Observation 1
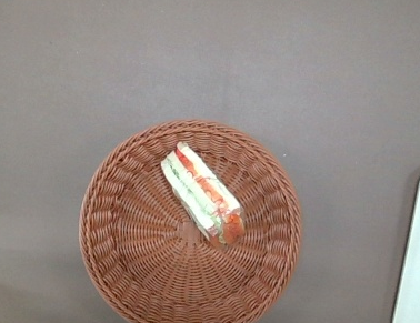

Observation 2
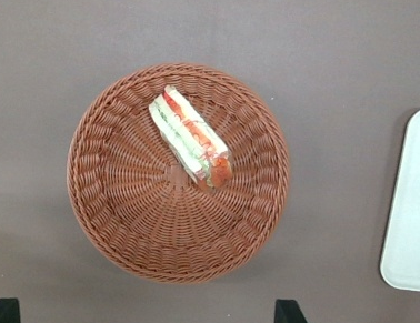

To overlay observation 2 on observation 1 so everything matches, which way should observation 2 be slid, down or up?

down

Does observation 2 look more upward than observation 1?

no

